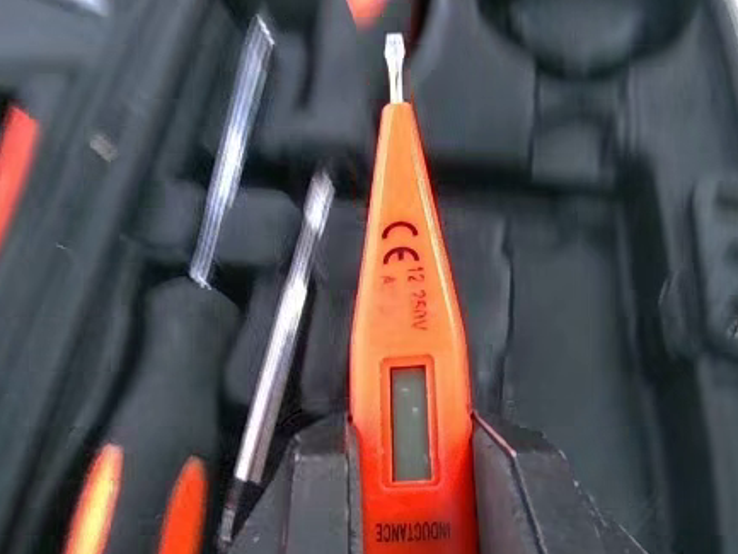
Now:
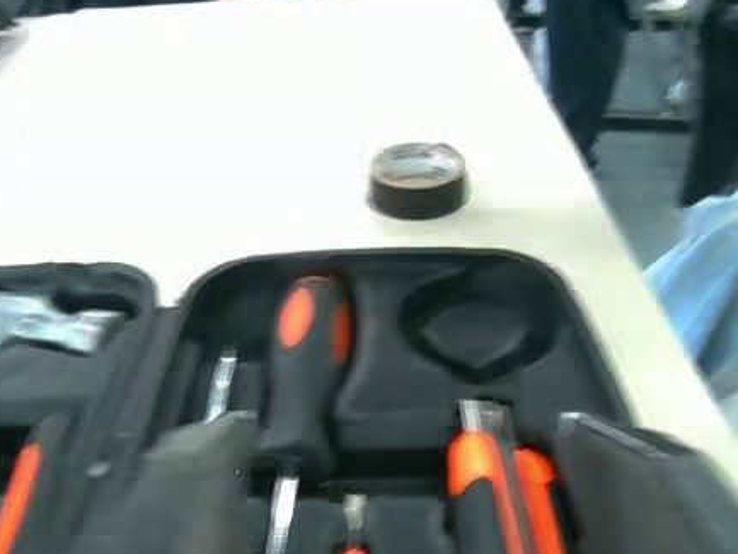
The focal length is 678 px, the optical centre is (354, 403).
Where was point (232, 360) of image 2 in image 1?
[268, 34]
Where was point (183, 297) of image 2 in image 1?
out of view
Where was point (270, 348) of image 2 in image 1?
[314, 14]
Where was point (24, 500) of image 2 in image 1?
[17, 177]
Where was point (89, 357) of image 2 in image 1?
[92, 8]
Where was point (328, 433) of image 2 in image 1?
hidden
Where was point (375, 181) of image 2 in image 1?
out of view
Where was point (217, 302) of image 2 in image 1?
out of view
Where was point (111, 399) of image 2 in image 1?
[117, 61]
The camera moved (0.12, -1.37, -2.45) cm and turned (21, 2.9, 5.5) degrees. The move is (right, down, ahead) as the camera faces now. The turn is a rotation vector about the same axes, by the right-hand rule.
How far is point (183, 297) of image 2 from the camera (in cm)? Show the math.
Same point in image 1: out of view, so can't triangulate
Estimated depth: about 24.7 cm
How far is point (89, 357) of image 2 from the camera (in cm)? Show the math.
Same point in image 1: (92, 8)
Lens distortion: too large to triangulate
Estimated depth: about 23.3 cm
